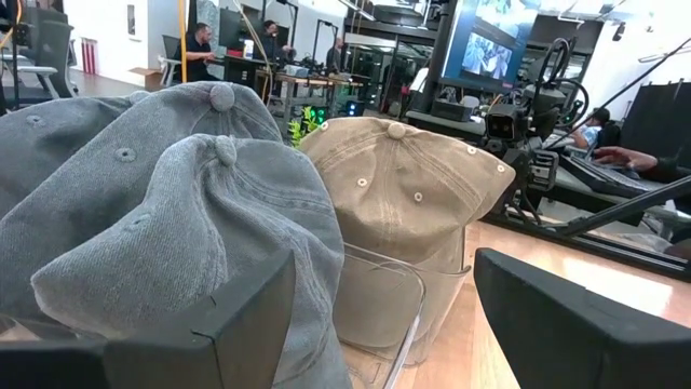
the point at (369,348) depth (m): 0.32
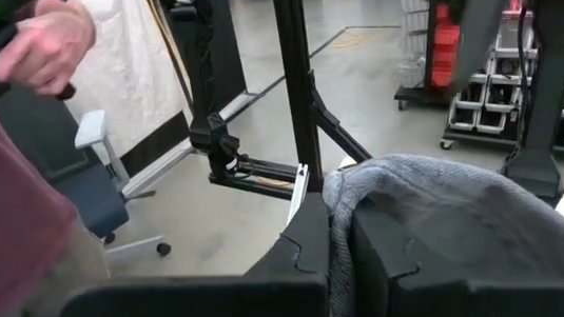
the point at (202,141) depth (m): 0.75
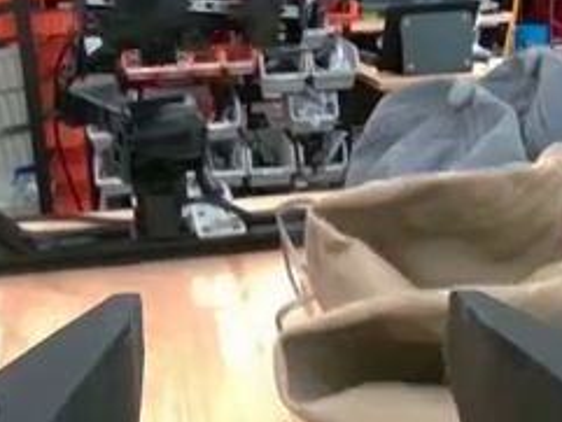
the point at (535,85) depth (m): 0.44
